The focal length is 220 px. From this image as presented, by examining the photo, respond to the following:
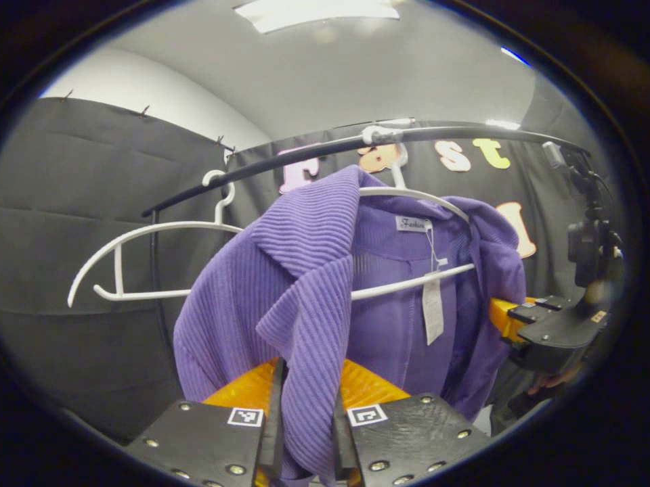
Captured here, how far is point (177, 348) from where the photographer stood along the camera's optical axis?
102mm

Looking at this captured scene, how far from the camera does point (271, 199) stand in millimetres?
1084

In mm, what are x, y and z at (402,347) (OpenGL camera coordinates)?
(83, -119, -189)

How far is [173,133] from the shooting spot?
2.841 ft

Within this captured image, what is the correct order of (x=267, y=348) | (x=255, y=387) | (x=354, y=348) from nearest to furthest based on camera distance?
(x=255, y=387), (x=267, y=348), (x=354, y=348)

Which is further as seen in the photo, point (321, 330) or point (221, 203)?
point (221, 203)

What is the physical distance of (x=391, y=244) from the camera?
198 mm

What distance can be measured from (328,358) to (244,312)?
67 millimetres

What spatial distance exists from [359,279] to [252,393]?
131mm

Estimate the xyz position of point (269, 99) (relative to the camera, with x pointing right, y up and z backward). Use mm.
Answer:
(-576, 1927, -1950)

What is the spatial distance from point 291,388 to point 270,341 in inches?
1.49

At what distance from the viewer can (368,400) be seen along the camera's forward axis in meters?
0.073

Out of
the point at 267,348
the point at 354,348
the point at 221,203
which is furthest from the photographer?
the point at 221,203

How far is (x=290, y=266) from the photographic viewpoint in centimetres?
11.1

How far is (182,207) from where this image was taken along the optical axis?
89.7 centimetres

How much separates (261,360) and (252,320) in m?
0.035

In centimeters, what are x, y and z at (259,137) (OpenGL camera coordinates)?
(-79.0, 155.7, -238.3)

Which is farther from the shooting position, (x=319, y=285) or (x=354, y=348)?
(x=354, y=348)

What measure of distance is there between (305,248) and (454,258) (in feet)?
0.685

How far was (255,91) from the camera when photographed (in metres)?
1.773

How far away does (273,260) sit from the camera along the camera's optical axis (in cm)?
13.8

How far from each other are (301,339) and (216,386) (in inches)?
3.36

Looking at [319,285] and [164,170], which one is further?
[164,170]
